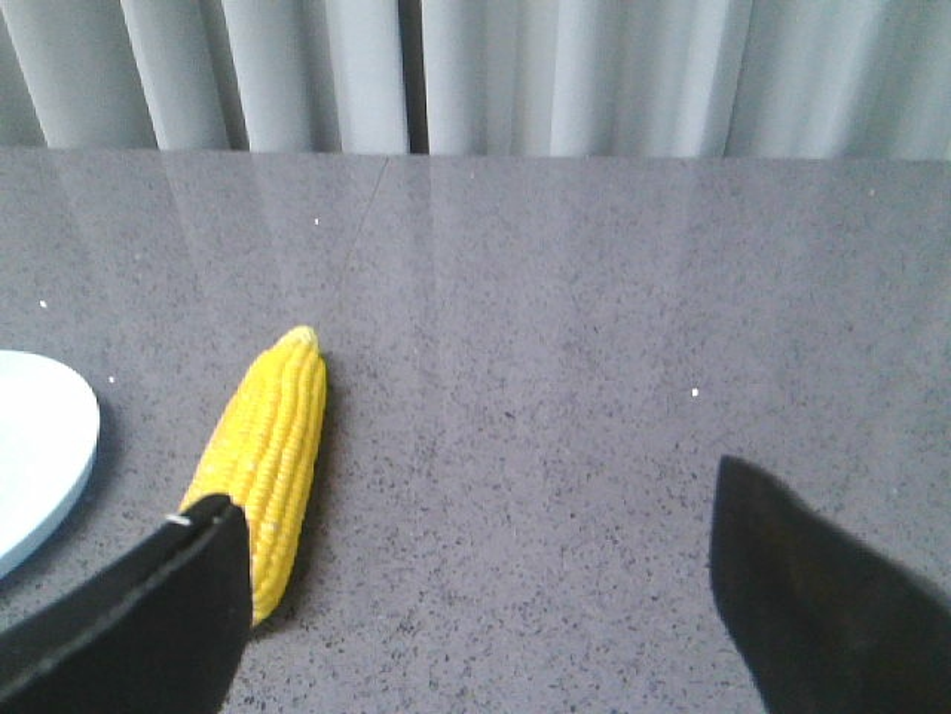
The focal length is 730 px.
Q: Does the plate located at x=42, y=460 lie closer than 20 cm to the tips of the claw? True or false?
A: False
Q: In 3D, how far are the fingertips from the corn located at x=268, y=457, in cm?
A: 22.0 cm
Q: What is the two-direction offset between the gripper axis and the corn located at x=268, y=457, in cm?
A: 9.2 cm left; 8.8 cm down
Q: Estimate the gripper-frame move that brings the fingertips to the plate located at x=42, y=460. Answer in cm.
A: 21.8 cm left; 11.4 cm down; 22.3 cm forward
